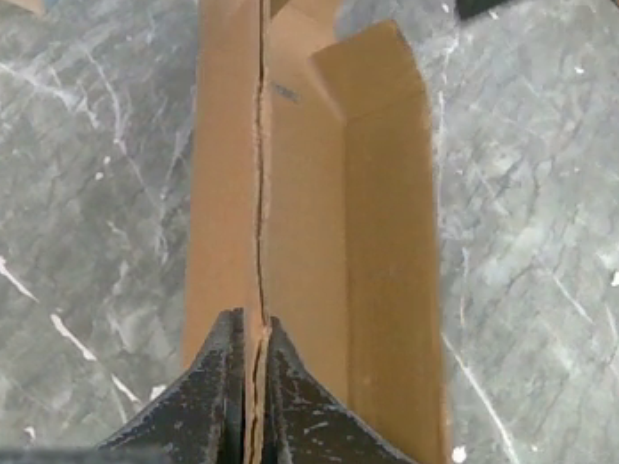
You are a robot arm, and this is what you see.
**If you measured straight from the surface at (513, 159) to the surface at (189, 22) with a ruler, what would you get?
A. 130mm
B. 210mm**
B.

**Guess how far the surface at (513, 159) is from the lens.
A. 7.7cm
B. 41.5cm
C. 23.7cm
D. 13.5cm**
B.

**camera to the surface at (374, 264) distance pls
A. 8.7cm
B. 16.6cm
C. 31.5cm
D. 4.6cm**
C.

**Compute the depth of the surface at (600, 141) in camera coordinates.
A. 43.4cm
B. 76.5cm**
A.

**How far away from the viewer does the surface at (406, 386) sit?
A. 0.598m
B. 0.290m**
B.

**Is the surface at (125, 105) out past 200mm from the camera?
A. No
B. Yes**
B.

